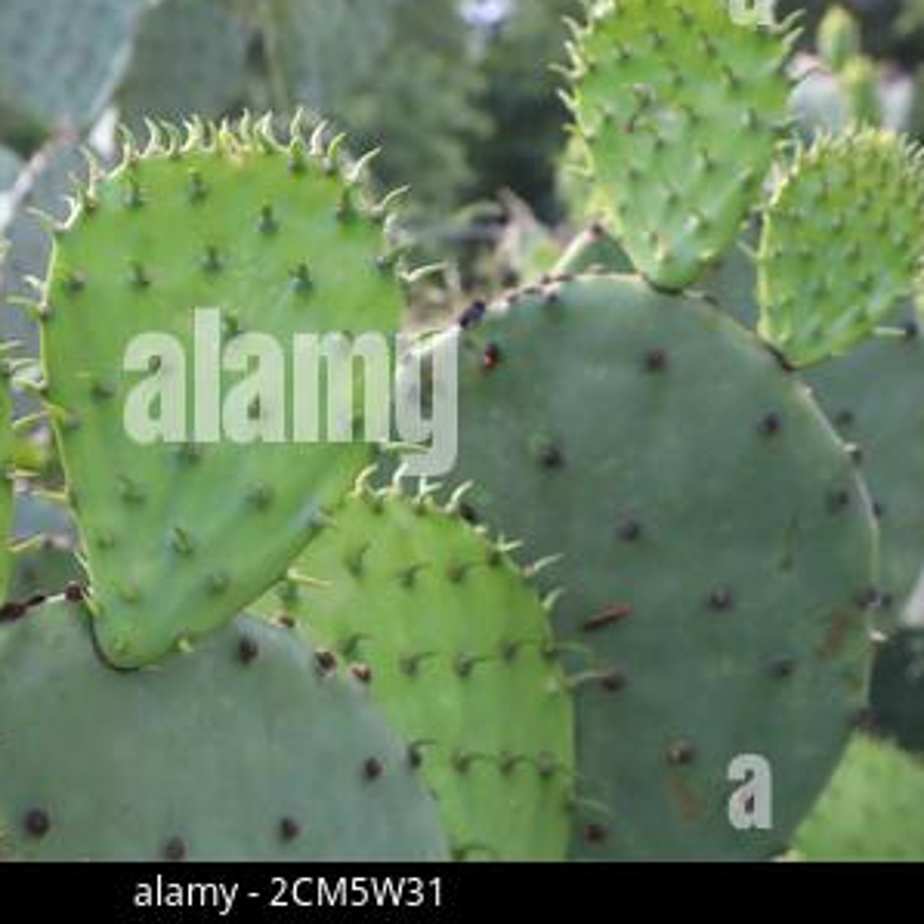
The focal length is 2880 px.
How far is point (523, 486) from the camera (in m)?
0.923
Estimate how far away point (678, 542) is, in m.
0.916
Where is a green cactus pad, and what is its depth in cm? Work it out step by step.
Pixel: (678, 554)
Endpoints: (585, 282), (771, 851)
Size in the image = √((771 − 585)² + (851 − 282)²) = 599 px
Physical size ≈ 19.1 cm
Depth = focal length × physical size / size in the image = 2880 × 19.1 / 599 = 91.8 cm
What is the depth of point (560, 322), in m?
0.920
